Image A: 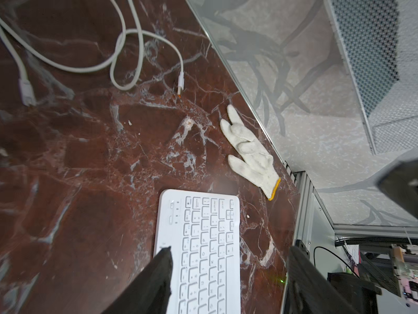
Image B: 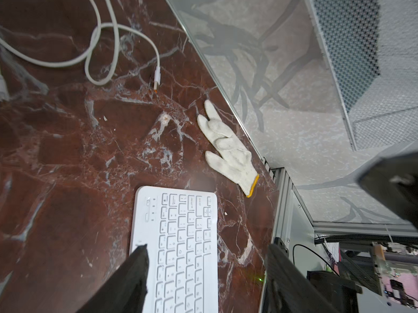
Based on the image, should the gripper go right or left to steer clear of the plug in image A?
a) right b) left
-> a
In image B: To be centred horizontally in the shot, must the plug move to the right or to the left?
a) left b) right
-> b
